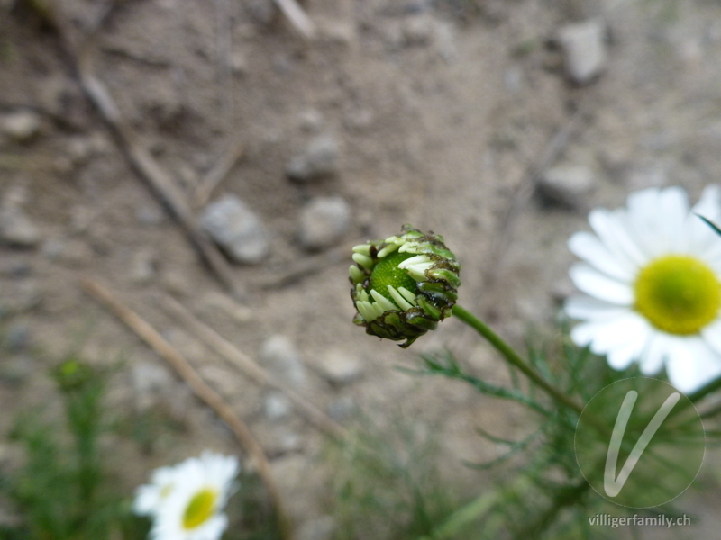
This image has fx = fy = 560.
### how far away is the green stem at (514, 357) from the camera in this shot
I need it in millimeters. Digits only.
63

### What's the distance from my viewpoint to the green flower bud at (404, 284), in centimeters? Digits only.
6.0

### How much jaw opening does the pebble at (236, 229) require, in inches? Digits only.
0.4

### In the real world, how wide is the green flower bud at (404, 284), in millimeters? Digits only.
12

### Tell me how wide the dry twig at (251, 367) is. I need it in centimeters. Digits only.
0.4

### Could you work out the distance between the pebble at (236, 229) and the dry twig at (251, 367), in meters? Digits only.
0.032

